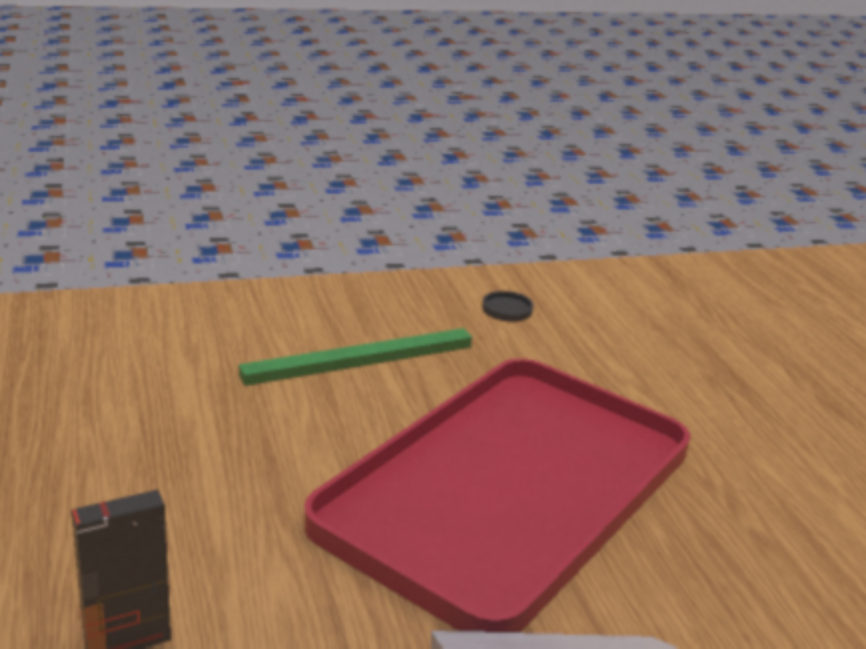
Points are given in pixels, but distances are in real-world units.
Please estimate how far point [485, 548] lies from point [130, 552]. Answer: around 0.26 m
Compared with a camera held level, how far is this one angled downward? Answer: around 29°
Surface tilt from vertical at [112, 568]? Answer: around 0°
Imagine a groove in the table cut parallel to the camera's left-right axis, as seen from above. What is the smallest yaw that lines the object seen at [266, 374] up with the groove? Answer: around 25°
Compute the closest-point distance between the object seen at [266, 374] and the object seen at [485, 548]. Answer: around 0.06 m
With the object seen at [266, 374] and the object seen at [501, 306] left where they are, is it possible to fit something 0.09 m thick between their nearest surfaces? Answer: no
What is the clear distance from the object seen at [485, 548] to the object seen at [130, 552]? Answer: around 0.12 m
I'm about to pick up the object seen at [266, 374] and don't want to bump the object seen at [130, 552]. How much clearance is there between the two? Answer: around 0.29 m
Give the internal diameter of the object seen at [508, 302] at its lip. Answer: around 0.05 m
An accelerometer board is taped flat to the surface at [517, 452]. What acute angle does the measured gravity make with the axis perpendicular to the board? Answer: around 0°
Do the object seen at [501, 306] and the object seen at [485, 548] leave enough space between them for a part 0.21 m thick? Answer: no
